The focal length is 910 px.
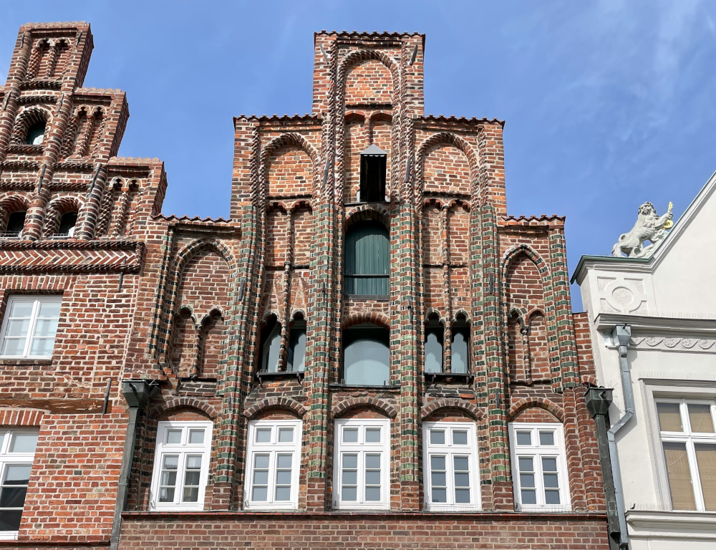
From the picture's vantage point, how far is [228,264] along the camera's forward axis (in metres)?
15.5

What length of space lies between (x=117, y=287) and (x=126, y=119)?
4302 mm

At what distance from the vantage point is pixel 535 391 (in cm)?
1430

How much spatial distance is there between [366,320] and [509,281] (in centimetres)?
249

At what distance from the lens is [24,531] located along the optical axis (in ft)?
42.8

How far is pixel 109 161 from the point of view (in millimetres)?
16781

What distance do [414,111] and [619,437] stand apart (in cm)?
701

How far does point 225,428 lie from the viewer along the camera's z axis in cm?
1384

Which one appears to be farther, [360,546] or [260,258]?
[260,258]

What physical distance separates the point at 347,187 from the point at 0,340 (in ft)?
21.0

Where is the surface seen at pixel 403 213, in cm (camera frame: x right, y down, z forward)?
(78, -106, 1574)

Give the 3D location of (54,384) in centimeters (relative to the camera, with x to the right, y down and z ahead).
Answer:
(-476, 172, 1430)

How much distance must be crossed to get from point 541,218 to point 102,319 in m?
7.61

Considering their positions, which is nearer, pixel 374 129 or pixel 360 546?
pixel 360 546

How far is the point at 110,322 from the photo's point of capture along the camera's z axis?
14906 millimetres

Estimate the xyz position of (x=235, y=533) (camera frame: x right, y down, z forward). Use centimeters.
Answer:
(-174, 366, 1291)

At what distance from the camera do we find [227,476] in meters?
13.5

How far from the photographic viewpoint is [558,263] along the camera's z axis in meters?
15.4

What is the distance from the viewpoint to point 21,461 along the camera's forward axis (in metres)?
13.8

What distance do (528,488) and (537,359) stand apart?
2.15m

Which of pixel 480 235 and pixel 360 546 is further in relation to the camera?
pixel 480 235
